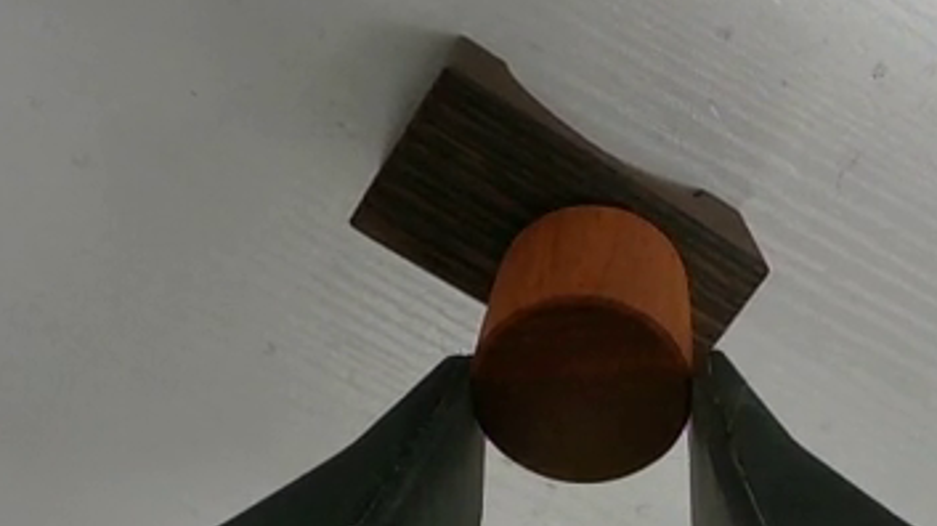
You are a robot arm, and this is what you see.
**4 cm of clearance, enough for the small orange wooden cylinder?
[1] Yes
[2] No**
1

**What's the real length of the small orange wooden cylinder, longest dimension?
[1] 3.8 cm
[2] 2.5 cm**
1

